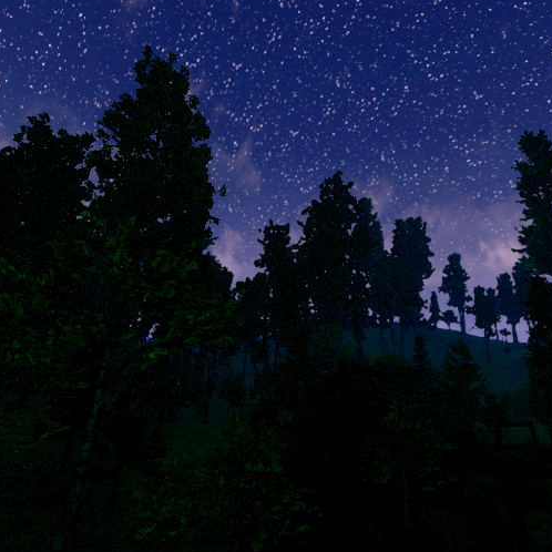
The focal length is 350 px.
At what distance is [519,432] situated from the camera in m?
60.2

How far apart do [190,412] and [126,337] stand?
6646 cm

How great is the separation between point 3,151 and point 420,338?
7610 centimetres

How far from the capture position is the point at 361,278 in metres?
74.4

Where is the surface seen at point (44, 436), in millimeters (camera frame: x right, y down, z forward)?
(-8992, 6199, 15026)

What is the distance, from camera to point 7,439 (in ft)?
111

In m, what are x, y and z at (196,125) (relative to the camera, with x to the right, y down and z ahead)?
(-12.81, -24.43, 56.69)

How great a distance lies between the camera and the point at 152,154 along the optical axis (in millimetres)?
49994

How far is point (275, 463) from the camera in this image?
7940mm

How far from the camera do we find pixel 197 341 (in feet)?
51.3

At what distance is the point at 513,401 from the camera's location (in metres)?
69.2

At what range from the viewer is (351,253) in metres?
76.6

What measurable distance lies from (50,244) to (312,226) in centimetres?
5915

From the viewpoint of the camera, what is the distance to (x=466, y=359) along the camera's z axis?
178ft

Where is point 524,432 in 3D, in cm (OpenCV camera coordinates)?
(4249, 2664, 6020)
